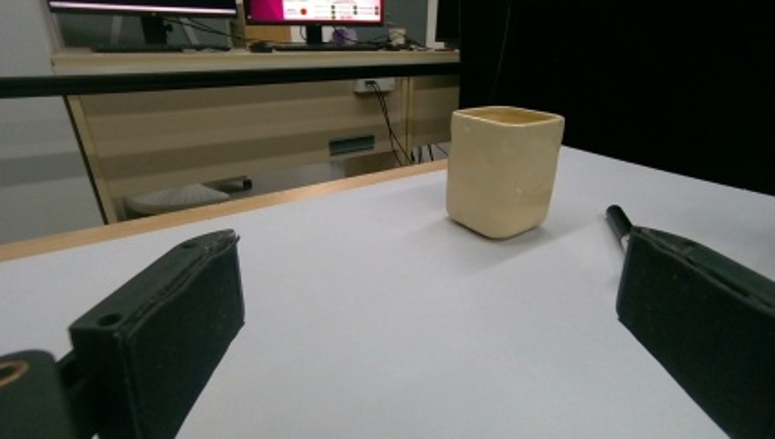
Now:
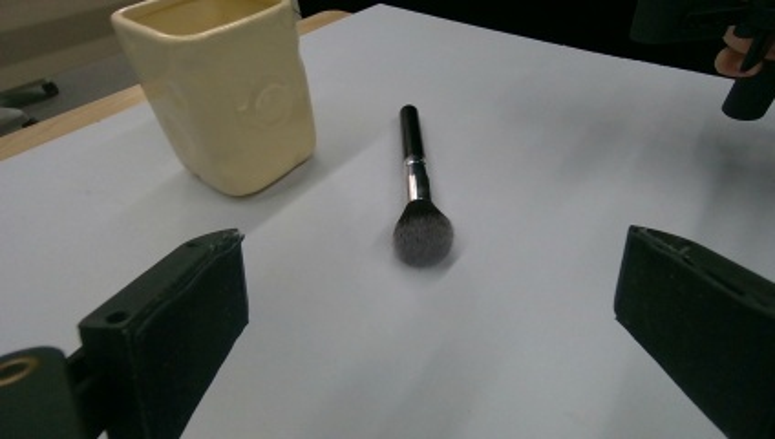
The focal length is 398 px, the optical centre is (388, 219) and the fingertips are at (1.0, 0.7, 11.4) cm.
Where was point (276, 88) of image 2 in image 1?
[543, 168]
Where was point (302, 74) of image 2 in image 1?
[556, 166]
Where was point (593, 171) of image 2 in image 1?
out of view
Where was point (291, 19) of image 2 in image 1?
[561, 130]
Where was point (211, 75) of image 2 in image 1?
[518, 150]
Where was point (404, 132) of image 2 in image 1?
[617, 220]
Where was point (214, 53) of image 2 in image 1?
[527, 137]
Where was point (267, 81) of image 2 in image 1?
[541, 162]
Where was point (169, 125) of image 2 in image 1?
[460, 181]
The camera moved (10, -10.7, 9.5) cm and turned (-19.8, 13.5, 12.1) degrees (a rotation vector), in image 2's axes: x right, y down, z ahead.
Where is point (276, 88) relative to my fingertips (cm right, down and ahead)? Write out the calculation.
Match in image 1: (543, 168)
Lens distortion: small
Corrected for the turn = (543, 168) rotated by (19.8, -13.5, -12.1) degrees = (424, -1)
Disparity in x = 424 − 276 = 148 px
Pixels from centre = 424 − 388 = 36 px
Depth = (focal length × move right − pixels from centre × move ahead) ÷ disparity = (398 × 10 − 36 × 9.5) ÷ 148 = (3980 − 342) ÷ 148 = 3638 ÷ 148 = 24.6 cm
Right of the camera = (x − centre x) × depth ÷ focal length = (276 − 388) × 24.6 ÷ 398 = -6.9 cm
Down from the camera = (y − centre y) × depth ÷ focal length = (88 − 219) × 24.6 ÷ 398 = -8.1 cm
From the fingertips = (right, down, depth) − fingertips = (-6.9, -8.1, 24.6) − (1.0, 0.7, 11.4) = (-7.9, -8.8, 13.2) cm
Between the fingers? no
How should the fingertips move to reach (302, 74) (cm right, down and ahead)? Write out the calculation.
Match in image 1: (556, 166)
Lens distortion: small
Corrected for the turn = (556, 166) rotated by (19.8, -13.5, -12.1) degrees = (437, -5)
Disparity in x = 437 − 302 = 135 px
Pixels from centre = 437 − 388 = 49 px
Depth = (focal length × move right − pixels from centre × move ahead) ÷ disparity = (398 × 10 − 49 × 9.5) ÷ 135 = (3980 − 465.5) ÷ 135 = 3514.5 ÷ 135 = 26.0 cm
Right of the camera = (x − centre x) × depth ÷ focal length = (302 − 388) × 26.0 ÷ 398 = -5.6 cm
Down from the camera = (y − centre y) × depth ÷ focal length = (74 − 219) × 26.0 ÷ 398 = -9.5 cm
From the fingertips = (right, down, depth) − fingertips = (-5.6, -9.5, 26.0) − (1.0, 0.7, 11.4) = (-6.6, -10.2, 14.6) cm
Between the fingers? no
